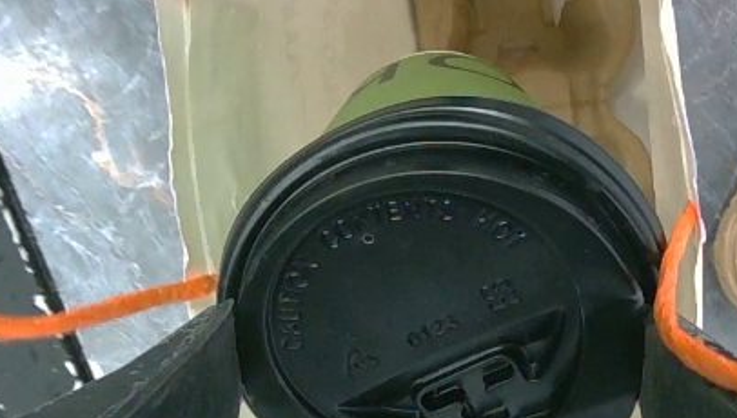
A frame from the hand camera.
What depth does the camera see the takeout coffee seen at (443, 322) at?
roughly 0.141 m
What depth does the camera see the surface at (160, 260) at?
roughly 0.420 m
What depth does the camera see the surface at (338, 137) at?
roughly 0.138 m
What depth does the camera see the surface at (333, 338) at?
roughly 0.144 m
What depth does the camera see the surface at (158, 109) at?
roughly 0.421 m
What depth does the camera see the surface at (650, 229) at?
roughly 0.137 m
